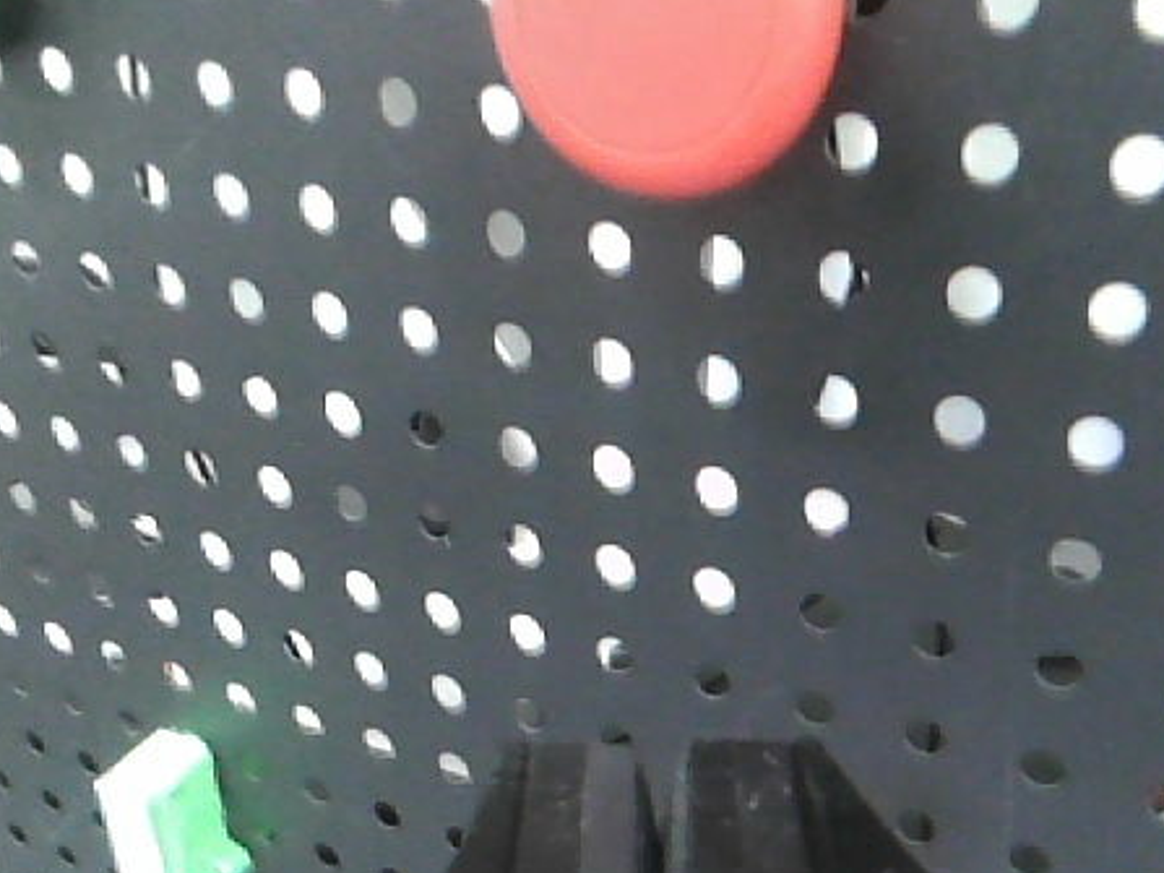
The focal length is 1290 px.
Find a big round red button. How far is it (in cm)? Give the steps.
Pixel: (667, 37)
Edge pixels: (501, 53), (837, 53)
Size in the image = 837 - 501 = 336 px
True size ≈ 3.8 cm
Distance = focal length × true size / size in the image = 1290 × 3.8 / 336 = 14.6 cm
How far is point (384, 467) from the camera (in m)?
0.21
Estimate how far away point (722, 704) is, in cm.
20.2
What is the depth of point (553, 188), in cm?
18.1
